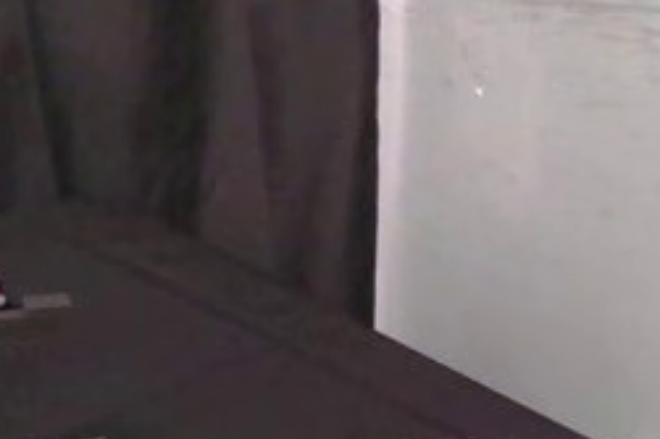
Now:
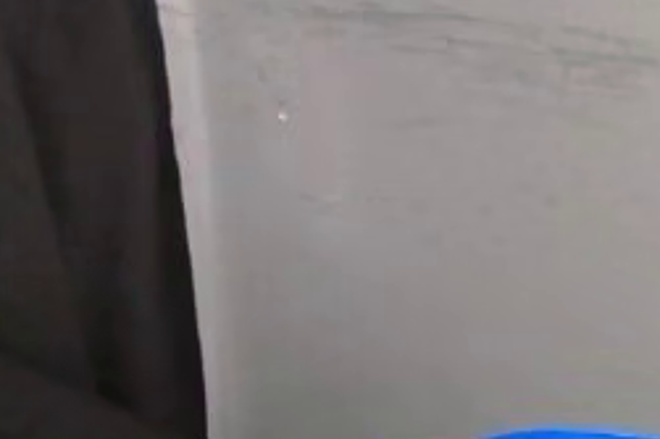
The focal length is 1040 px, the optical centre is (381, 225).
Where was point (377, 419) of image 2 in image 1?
[533, 375]
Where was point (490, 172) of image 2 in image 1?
out of view
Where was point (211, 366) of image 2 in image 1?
[380, 316]
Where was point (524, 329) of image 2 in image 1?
out of view
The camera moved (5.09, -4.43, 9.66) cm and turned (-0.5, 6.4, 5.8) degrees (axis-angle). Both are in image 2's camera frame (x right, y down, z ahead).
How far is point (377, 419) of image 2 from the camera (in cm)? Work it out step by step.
Same point in image 1: (533, 375)
Lens distortion: small
With the camera's turn undone = (533, 375) rotated by (0.5, -6.4, -5.8) degrees = (430, 354)
Disparity in y = 354 − 419 = -65 px
Pixels from centre = 354 − 225 = 129 px
Depth = (focal length × move down − pixels from centre × move ahead) / disparity = (1040 × (-4.43) − 129 × 9.66) / (-65) = (-4607.2 − 1246.14) / (-65) = -5853.34 / (-65) = 90.1 cm
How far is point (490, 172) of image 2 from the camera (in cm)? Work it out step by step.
Same point in image 1: out of view, so can't triangulate
Depth by eye ≈ 73.0 cm
